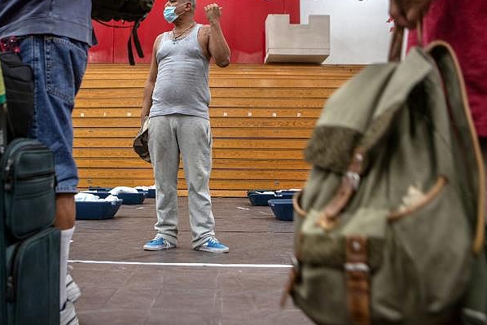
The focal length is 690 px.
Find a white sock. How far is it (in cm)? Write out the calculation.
Position in the image: (64, 263)
Opposite edges: (61, 309), (67, 229)
Span in pixels = sqrt((67 - 61)^2 + (309 - 229)^2) = 80 px
Physical span ≈ 25.1 cm
Distance from the camera = focal length * physical span / span in pixels = 690 * 25.1 / 80 = 216.5 cm
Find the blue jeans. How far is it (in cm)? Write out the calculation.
Position in the image: (55, 97)
Opposite edges: (50, 37), (63, 191)
Span in pixels = sqrt((63 - 50)^2 + (191 - 37)^2) = 155 px
Physical span ≈ 48.2 cm
Distance from the camera = focal length * physical span / span in pixels = 690 * 48.2 / 155 = 214.6 cm
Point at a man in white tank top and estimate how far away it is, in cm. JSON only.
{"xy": [184, 120], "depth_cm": 388.6}
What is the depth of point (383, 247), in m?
1.336
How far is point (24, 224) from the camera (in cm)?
184.1
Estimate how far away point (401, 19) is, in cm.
162.5
